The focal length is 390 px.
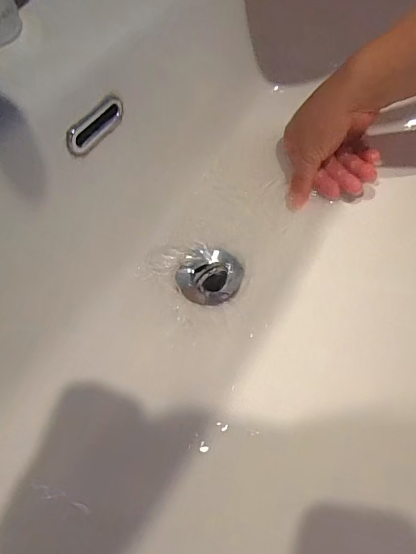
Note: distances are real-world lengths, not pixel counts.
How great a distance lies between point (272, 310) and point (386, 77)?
0.671 feet

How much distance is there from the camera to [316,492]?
0.226 metres

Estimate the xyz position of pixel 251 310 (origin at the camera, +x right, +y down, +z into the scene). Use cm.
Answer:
(3.6, 2.8, 32.8)

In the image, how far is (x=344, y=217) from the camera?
14.20 inches

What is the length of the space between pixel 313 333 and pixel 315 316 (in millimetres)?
16

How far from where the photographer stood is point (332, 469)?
228 mm

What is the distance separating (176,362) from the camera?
30.5cm

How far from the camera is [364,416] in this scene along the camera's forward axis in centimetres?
23.5

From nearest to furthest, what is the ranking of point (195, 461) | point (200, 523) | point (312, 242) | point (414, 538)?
point (414, 538), point (200, 523), point (195, 461), point (312, 242)

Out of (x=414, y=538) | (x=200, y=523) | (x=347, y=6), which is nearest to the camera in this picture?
(x=414, y=538)

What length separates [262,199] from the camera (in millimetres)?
385

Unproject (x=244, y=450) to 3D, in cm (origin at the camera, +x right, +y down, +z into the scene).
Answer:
(2.4, 11.5, 26.1)

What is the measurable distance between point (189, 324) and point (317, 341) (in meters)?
0.102

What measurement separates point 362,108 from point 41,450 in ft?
1.188

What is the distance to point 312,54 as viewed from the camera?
53.5 centimetres

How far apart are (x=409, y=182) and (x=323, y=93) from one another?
11.5 cm

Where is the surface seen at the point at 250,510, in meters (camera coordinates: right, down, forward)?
(0.026, 0.141, 0.236)

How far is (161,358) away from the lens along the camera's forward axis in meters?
0.307

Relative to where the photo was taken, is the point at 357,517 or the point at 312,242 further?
the point at 312,242

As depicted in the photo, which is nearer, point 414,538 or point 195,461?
point 414,538

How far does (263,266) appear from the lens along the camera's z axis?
0.350m

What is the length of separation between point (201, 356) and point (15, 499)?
151 mm

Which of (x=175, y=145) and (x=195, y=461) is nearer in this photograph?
(x=195, y=461)
